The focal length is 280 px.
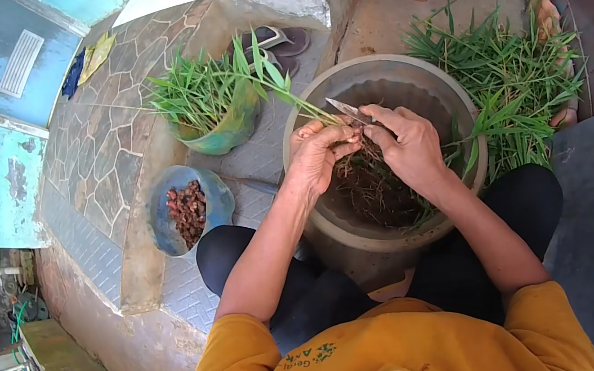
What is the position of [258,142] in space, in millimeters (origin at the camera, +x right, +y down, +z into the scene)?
(-107, -120, 762)

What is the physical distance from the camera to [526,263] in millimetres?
249

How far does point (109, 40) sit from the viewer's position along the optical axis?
91.9cm

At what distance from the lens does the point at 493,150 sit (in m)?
0.62

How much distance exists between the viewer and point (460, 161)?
481mm

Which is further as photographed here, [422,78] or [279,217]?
[422,78]

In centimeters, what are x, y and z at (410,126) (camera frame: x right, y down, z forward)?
(13.1, -7.0, 29.8)

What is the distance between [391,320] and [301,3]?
779 mm

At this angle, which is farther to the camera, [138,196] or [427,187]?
[138,196]

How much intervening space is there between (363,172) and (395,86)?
9.26 inches

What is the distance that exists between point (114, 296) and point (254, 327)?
64.9 cm

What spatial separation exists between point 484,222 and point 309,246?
552mm

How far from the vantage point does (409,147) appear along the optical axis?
0.30 metres

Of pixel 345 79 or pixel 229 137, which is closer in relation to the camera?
pixel 345 79

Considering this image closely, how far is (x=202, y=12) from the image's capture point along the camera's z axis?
691 millimetres

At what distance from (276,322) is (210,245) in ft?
0.54

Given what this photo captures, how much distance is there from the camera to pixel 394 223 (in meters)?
0.64

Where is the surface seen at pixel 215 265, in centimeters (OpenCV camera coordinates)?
(-12.7, 12.1, 39.8)

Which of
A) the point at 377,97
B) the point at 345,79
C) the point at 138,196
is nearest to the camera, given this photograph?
the point at 345,79

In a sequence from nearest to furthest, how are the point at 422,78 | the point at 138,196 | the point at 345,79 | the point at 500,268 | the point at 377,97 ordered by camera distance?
1. the point at 500,268
2. the point at 422,78
3. the point at 345,79
4. the point at 377,97
5. the point at 138,196

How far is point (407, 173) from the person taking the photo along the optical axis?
0.32 meters

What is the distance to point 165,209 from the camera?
760 mm

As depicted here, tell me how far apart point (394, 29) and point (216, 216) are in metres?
0.81
